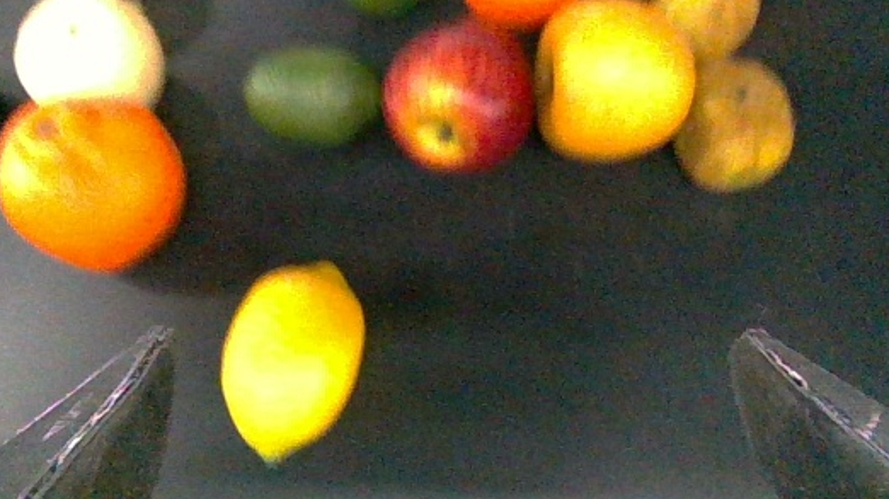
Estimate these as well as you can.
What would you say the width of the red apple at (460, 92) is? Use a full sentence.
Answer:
The width across the red apple at (460, 92) works out to 7.9 cm.
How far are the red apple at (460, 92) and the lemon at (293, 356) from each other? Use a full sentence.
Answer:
The distance from the red apple at (460, 92) to the lemon at (293, 356) is 15.4 cm.
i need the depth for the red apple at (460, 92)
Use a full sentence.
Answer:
Measured from the camera, the red apple at (460, 92) is 34.6 cm away.
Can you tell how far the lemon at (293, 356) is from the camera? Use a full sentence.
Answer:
Relative to the camera, the lemon at (293, 356) sits at a depth of 30.2 cm.
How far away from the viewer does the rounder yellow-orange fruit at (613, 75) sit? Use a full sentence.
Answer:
The rounder yellow-orange fruit at (613, 75) has a depth from the camera of 33.7 cm.
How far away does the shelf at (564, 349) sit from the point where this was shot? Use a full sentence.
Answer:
The camera sees the shelf at (564, 349) at a depth of 34.5 cm.
